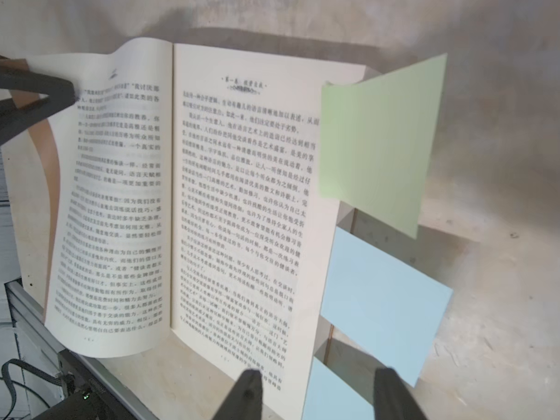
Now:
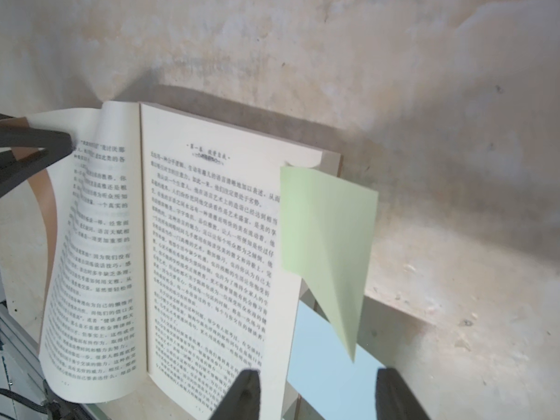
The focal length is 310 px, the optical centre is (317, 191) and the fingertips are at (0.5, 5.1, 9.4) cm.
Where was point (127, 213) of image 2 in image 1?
[159, 155]
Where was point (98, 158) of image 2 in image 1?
[129, 98]
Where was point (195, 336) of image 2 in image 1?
[223, 281]
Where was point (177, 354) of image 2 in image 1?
[204, 303]
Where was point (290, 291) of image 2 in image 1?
[327, 218]
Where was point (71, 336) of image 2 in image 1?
[96, 288]
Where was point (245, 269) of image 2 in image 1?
[279, 201]
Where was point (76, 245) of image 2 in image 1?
[100, 192]
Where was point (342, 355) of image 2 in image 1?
[385, 274]
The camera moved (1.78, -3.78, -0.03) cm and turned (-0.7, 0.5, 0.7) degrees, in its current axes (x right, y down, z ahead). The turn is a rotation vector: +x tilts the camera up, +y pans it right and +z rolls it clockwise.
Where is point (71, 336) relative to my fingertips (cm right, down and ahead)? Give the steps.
In image 1: (96, 288)
Lens distortion: small
With the camera's turn undone = (96, 288) rotated by (0.7, -0.5, -0.7) degrees = (94, 287)
Shift in y = 287 − 336 = -49 px
Pixels from centre = 287 − 191 = 96 px
Depth = (focal length × move down − pixels from centre × move ahead) / shift = (310 × (-3.78) − 96 × (-0.03)) / (-49) = (-1171.8 − (-2.88)) / (-49) = -1168.92 / (-49) = 23.9 cm
Right of the camera ≈ -19.0 cm
Down from the camera ≈ 10.4 cm
From the fingertips = (right, down, depth) − fingertips = (-19.0, 10.4, 23.9) − (0.5, 5.1, 9.4) = (-19.5, 5.3, 14.5) cm
Would the fingertips close on that exact spot? no
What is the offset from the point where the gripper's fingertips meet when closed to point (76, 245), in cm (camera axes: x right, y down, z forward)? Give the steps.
In image 1: (100, 192)
Lens distortion: small
With the camera's turn undone = (100, 192) rotated by (0.7, -0.5, -0.7) degrees = (96, 191)
Shift in y = 191 − 245 = -54 px
Pixels from centre = 191 − 191 = 0 px
Depth = (focal length × move down − pixels from centre × move ahead) / shift = (310 × (-3.78) − 0 × (-0.03)) / (-54) = (-1171.8 − 0) / (-54) = -1171.8 / (-54) = 21.7 cm
Right of the camera ≈ -16.8 cm
Down from the camera ≈ 3.5 cm
From the fingertips = (right, down, depth) − fingertips = (-16.8, 3.5, 21.7) − (0.5, 5.1, 9.4) = (-17.3, -1.6, 12.3) cm
Would the fingertips close on that exact spot? no
